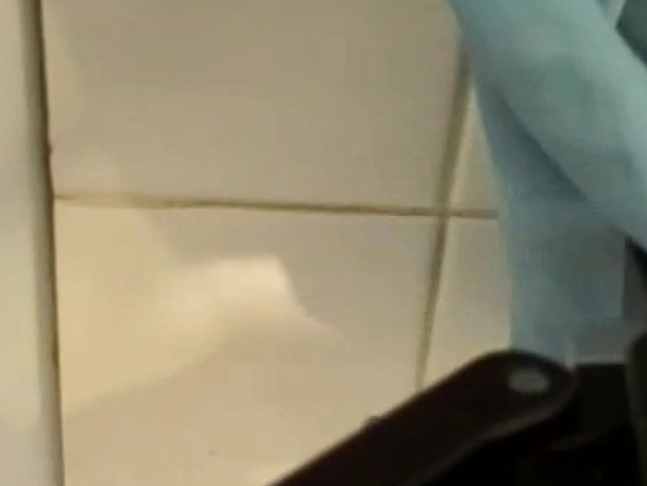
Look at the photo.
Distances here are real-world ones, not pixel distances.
Could you work out the distance between pixel column 277, row 24 and pixel column 417, row 295?
Approximately 73 millimeters
Could you work out the distance between pixel column 369, row 285 and pixel column 589, row 375?
Approximately 116 millimeters
Could you work out the distance between pixel column 408, row 178 and pixel column 159, row 445?
Approximately 94 millimeters
How far away does pixel column 143, row 205 sit from the point where this was shot?
Approximately 230 millimeters
What is the depth value of pixel column 408, row 178?
Approximately 226 millimeters
Which has the larger depth value, pixel column 277, row 24 or pixel column 159, row 445?
Pixel column 159, row 445
Quick one: depth of pixel column 589, row 375?
Approximately 129 millimeters
Compute the depth of pixel column 369, row 285 in camera coordinates.
Approximately 243 millimeters
